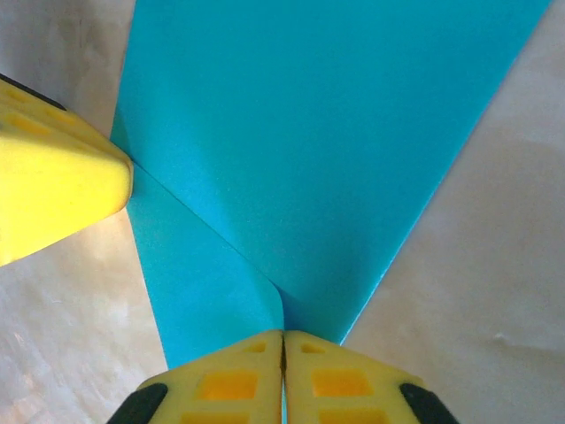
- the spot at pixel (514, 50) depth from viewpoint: 0.061 meters
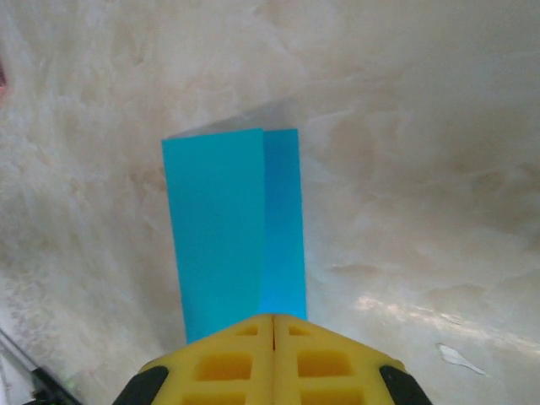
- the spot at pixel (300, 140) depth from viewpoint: 0.146 meters
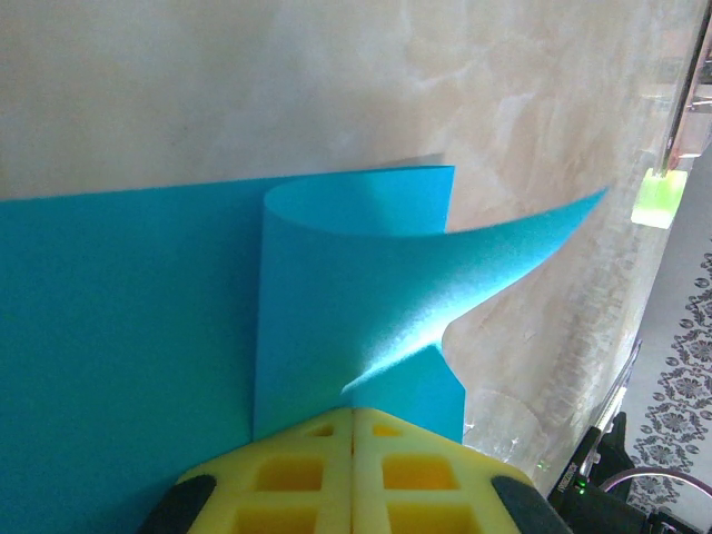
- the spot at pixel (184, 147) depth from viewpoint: 0.052 meters
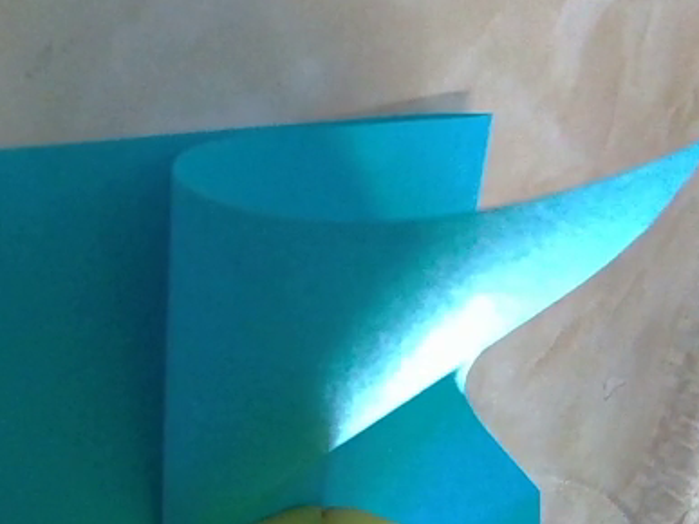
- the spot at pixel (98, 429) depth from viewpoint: 0.063 meters
